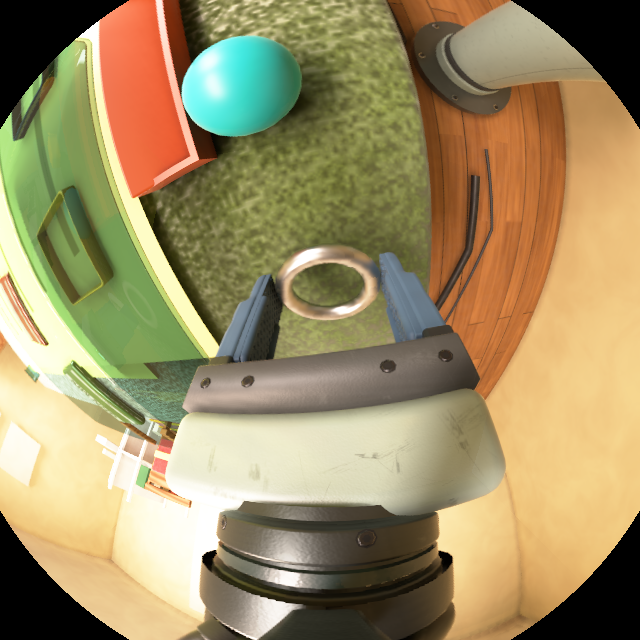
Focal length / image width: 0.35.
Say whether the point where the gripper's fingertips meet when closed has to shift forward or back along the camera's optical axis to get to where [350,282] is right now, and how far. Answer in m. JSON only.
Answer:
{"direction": "forward", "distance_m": 0.037}

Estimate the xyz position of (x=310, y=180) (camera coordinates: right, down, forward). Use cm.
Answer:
(-0.7, -9.6, 13.5)

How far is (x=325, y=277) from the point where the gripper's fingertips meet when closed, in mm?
36

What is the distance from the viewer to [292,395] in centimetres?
6.0

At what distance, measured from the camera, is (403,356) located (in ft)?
0.202

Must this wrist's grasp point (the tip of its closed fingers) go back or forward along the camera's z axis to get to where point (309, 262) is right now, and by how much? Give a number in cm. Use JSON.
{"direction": "back", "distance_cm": 2.7}

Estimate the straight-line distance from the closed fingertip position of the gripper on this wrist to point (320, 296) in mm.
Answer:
48

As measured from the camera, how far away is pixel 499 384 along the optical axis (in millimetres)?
1686

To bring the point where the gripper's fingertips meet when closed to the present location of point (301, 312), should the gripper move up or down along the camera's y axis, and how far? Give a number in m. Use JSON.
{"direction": "down", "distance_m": 0.021}

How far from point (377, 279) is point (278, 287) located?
64mm

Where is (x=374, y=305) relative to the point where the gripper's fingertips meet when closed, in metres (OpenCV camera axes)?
(0.045, 0.013, 0.052)

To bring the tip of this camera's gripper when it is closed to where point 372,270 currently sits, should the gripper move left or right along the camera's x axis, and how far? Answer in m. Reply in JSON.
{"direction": "right", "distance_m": 0.026}

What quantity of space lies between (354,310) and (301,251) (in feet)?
0.206

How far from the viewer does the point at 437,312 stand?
8.5 cm

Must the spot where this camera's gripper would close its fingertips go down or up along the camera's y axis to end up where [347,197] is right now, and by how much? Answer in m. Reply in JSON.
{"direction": "up", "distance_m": 0.060}

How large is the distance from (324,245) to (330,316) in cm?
6.3

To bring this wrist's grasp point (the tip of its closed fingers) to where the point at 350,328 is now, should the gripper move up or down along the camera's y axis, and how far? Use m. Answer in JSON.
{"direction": "down", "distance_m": 0.035}

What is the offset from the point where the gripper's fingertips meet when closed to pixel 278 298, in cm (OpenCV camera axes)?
(-3.5, 1.2, 0.5)

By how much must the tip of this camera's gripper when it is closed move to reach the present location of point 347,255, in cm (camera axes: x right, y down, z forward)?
(1.0, -0.9, -3.0)

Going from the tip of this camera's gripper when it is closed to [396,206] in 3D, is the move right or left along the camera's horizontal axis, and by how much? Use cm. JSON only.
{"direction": "right", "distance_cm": 5.1}
